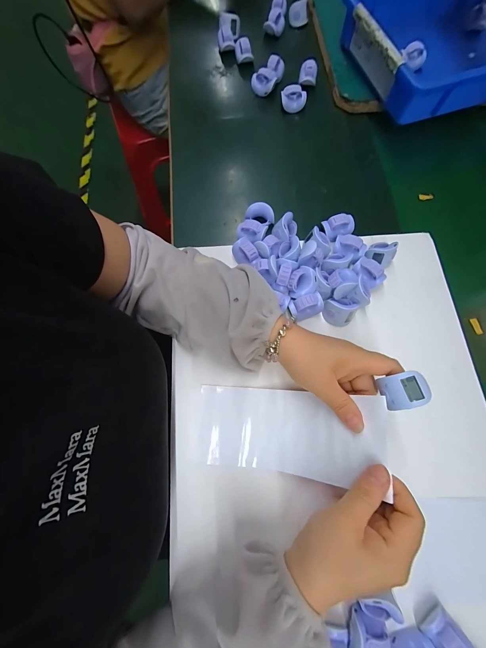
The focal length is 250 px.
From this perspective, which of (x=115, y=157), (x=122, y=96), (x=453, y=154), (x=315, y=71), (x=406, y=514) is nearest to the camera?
(x=406, y=514)

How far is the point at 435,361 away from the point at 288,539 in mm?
288

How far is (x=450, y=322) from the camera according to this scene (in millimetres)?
341

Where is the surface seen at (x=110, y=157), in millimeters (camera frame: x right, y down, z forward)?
(-794, -993, 1514)

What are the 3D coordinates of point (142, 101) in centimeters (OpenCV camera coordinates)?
(-27.1, -59.7, 68.1)

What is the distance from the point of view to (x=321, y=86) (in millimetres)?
442

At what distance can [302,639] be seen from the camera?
182 millimetres

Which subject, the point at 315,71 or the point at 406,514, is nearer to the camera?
the point at 406,514

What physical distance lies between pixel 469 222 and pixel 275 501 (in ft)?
4.877

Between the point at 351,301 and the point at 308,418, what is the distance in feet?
0.505

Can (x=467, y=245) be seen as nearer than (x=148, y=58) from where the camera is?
No

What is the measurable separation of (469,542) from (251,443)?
26.3 cm

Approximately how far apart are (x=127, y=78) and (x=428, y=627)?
3.550ft

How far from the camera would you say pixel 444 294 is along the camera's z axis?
34.6 centimetres

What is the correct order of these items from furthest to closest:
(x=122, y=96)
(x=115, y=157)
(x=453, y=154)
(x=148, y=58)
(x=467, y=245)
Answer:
(x=115, y=157) > (x=467, y=245) > (x=453, y=154) > (x=122, y=96) > (x=148, y=58)

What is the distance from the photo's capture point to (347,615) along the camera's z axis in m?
0.244

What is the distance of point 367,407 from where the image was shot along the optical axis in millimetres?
249

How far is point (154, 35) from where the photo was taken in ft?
1.894

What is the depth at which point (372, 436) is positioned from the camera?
0.797 ft

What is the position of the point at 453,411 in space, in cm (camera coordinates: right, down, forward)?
(27.1, 11.3, 32.7)

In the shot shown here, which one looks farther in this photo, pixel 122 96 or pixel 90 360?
pixel 122 96

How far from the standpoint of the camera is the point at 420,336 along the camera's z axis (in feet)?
1.165

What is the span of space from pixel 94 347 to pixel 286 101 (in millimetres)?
475
